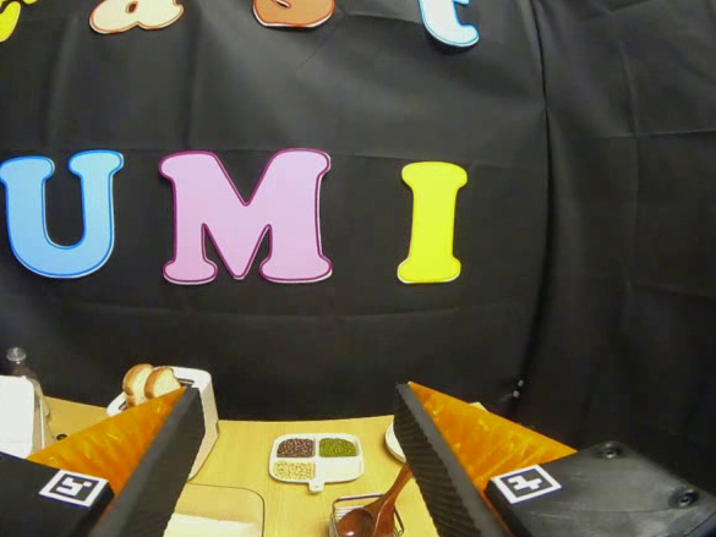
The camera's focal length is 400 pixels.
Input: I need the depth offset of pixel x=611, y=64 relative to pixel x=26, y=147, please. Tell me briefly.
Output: 18.8 cm more distance.
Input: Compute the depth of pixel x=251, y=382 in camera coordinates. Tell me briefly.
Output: Roughly 84.5 cm from the viewpoint.
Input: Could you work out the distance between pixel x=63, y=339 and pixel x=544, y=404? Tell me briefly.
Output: roughly 126.9 cm
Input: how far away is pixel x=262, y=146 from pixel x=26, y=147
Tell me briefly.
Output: The distance is about 55.2 cm.
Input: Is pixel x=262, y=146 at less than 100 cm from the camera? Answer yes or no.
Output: yes
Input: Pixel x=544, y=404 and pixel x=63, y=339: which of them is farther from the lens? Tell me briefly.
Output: Pixel x=544, y=404 is the farther one.
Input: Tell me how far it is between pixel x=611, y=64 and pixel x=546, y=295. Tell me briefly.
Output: Straight line: 76.5 cm.
